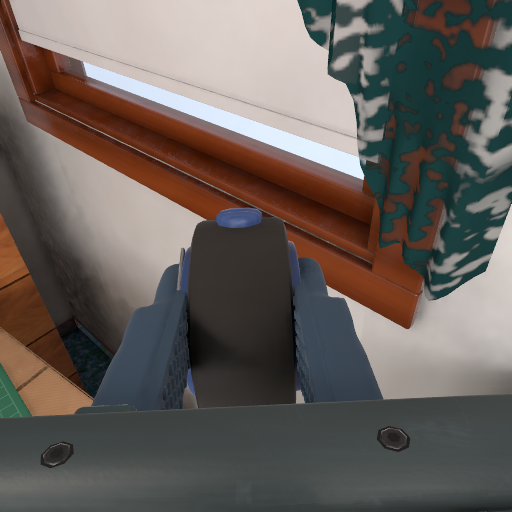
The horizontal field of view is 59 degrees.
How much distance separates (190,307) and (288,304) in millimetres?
29

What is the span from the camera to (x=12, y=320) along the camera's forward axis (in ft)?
3.891

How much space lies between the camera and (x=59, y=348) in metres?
1.343

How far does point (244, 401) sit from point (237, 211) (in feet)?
0.203

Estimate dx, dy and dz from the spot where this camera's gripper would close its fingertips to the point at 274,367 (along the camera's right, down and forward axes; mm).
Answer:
(10, 22, -30)

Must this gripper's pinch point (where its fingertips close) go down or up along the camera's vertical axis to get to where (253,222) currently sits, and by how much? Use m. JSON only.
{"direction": "up", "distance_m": 0.022}

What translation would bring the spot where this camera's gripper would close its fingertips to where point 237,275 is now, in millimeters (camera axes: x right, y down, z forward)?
(-1, -5, -26)

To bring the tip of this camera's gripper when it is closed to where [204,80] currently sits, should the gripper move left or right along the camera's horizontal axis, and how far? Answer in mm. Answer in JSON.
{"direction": "left", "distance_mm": 70}

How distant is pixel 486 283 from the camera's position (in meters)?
0.496

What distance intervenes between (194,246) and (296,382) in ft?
0.175

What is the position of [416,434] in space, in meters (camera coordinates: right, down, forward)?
(0.024, 0.027, 0.068)

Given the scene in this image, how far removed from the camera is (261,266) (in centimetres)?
13.8

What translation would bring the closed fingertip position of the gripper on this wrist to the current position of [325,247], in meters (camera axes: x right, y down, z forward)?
(0.101, -0.022, 0.462)

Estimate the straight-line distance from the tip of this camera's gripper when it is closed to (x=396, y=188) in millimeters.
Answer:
306

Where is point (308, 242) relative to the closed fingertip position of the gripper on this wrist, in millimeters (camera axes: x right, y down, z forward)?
(79, -30, 476)

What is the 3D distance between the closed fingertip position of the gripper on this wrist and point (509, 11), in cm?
26.6

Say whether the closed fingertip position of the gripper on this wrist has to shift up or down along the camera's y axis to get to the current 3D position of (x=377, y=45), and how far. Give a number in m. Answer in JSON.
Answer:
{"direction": "up", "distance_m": 0.182}

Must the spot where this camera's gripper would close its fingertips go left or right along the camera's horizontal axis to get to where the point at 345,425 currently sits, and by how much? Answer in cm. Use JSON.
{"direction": "right", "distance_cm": 1.9}

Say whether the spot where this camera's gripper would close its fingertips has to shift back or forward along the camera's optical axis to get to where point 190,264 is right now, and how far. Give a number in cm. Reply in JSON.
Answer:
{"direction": "back", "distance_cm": 2.3}

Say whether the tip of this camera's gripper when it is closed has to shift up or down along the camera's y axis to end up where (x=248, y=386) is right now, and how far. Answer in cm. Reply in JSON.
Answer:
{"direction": "down", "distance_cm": 2.9}
